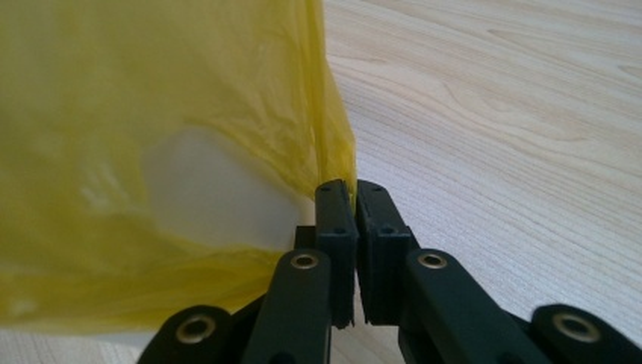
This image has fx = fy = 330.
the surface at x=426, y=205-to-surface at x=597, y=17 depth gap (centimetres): 5.2
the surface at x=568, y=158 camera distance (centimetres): 15.6
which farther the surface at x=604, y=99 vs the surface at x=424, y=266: surface at x=604, y=99
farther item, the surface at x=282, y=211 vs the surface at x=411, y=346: surface at x=282, y=211
